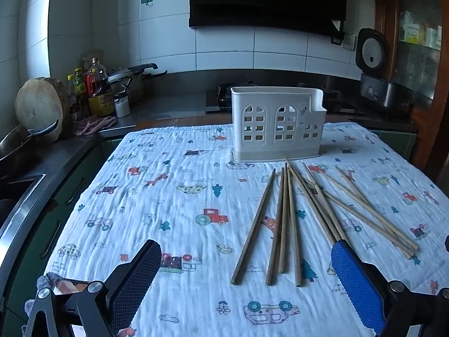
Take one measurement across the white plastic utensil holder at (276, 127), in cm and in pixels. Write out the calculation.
Physical size: about 15.6 cm
Opposite edges: (278, 86), (280, 160)
Apparent size = sqrt((280 - 278)^2 + (160 - 86)^2) = 74 px
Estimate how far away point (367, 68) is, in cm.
100.4
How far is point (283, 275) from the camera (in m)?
0.223
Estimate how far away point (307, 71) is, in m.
1.156
